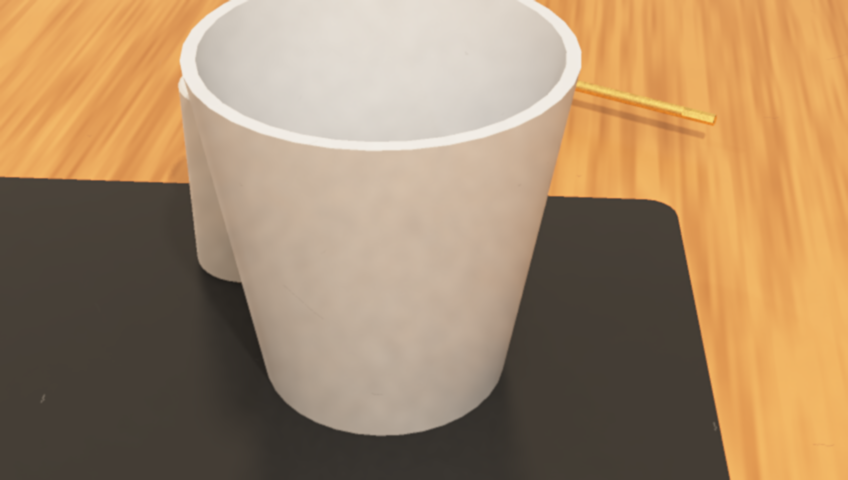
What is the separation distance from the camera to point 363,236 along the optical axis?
24.9cm

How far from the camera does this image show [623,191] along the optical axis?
37.7cm

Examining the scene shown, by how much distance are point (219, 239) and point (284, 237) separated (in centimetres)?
7.9

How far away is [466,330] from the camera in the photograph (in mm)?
275

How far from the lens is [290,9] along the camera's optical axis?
29.6 centimetres

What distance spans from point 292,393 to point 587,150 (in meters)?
0.145

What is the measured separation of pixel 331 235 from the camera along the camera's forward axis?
250mm

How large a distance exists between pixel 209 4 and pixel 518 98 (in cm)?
22.0

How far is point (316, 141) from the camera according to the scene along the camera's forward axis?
0.237m

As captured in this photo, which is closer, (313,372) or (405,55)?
(313,372)

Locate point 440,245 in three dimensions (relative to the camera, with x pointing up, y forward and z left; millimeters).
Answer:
(-1, 253, -3)

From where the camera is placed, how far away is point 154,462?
284 mm

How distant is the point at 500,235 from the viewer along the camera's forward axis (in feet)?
0.857

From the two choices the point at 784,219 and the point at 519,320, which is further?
the point at 784,219

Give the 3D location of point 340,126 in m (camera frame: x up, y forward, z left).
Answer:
(0.028, 0.314, 0.020)

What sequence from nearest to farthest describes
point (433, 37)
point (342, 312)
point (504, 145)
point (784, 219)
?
1. point (504, 145)
2. point (342, 312)
3. point (433, 37)
4. point (784, 219)

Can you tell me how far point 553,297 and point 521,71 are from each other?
6.9 cm

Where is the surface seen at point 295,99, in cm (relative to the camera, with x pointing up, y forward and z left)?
(3.3, 30.5, 3.0)

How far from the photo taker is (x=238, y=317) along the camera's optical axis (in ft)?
1.070

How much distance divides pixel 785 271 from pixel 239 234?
0.511ft

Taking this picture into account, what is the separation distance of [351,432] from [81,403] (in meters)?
0.064

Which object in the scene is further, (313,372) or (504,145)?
(313,372)

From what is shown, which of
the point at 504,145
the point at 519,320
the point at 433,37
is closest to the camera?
the point at 504,145
